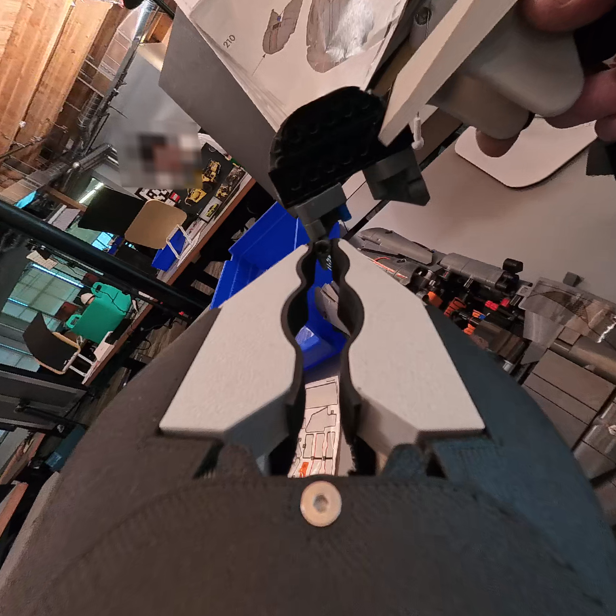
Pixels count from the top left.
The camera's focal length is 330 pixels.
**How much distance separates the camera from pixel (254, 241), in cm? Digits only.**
60.7

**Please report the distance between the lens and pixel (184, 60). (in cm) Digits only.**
37.9

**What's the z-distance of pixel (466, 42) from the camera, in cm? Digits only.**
10.4

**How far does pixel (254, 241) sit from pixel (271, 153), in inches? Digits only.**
19.5

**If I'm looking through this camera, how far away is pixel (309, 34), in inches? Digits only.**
10.7

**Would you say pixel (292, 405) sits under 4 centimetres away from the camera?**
No

